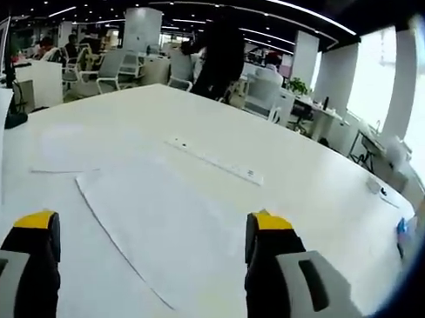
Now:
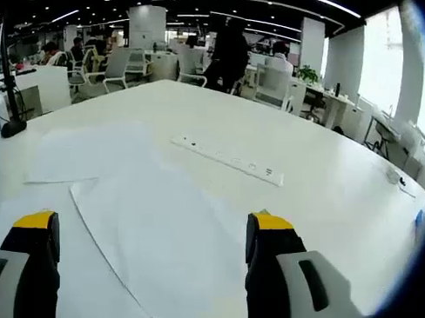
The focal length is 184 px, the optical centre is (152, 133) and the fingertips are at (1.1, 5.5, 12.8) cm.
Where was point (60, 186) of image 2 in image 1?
[65, 175]
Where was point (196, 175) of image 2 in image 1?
[187, 172]
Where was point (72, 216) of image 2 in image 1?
[78, 203]
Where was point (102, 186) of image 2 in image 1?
[105, 177]
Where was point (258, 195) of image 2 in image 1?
[242, 193]
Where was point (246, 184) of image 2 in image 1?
[232, 184]
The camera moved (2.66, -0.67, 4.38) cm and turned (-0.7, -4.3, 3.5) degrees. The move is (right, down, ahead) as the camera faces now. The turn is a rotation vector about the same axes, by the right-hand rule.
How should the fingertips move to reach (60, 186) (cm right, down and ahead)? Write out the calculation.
Match in image 1: (65, 175)
Lens distortion: too large to triangulate
Depth by eye: about 30.0 cm
Right of the camera: about -17.1 cm
Down from the camera: about 9.9 cm
From the fingertips = (right, down, depth) - fingertips = (-17.1, 9.9, 30.0) - (1.1, 5.5, 12.8) = (-18.2, 4.4, 17.2) cm
Between the fingers? no
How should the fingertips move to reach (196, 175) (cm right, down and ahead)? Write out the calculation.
Match in image 1: (187, 172)
Lens distortion: small
Without the rotation = (187, 172) rotated by (0.7, 4.3, -3.5) degrees = (204, 168)
Parallax in x = 204 - 196 = 8 px, too small to triangulate
Depth by eye: about 34.7 cm
Right of the camera: about 8.6 cm
Down from the camera: about 8.2 cm
From the fingertips = (right, down, depth) - fingertips = (8.6, 8.2, 34.7) - (1.1, 5.5, 12.8) = (7.5, 2.7, 21.9) cm
Between the fingers? no
